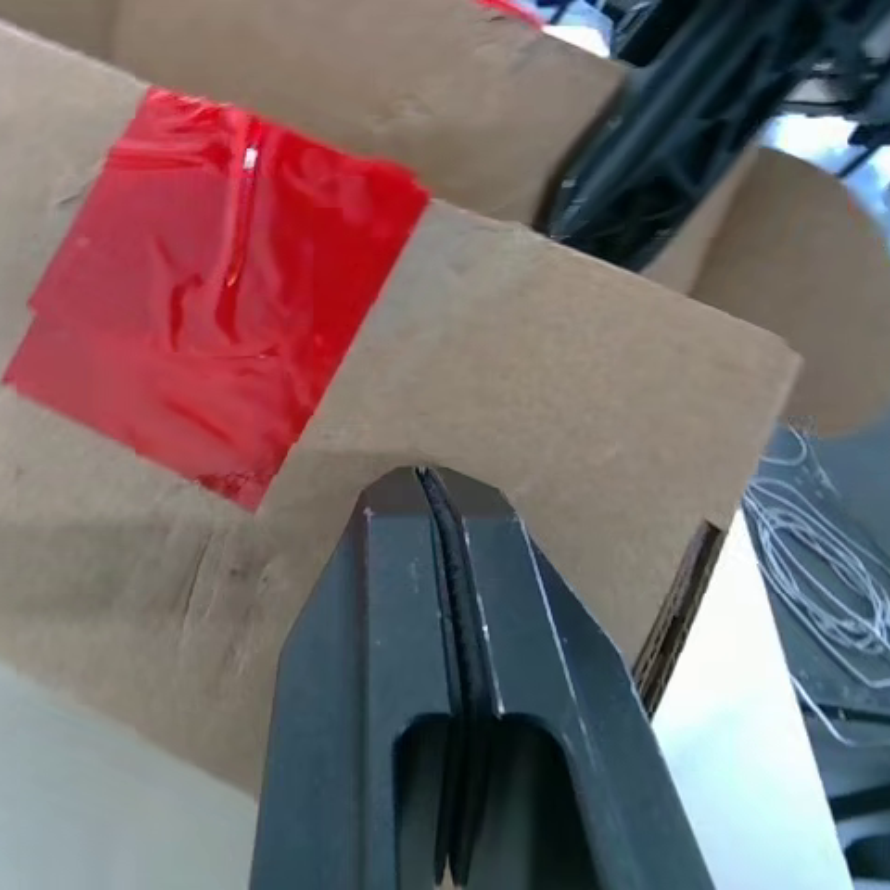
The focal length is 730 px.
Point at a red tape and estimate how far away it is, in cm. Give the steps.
Pixel: (214, 279)
Endpoints: (126, 444), (291, 133)
Size in the image = sqrt((291 - 126)^2 + (444 - 133)^2) = 352 px
True size: about 5.1 cm
Distance from the camera = focal length * true size / size in the image = 730 * 5.1 / 352 = 10.6 cm
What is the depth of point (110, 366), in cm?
10.5
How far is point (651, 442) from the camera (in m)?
0.10
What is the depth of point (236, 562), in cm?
9.9
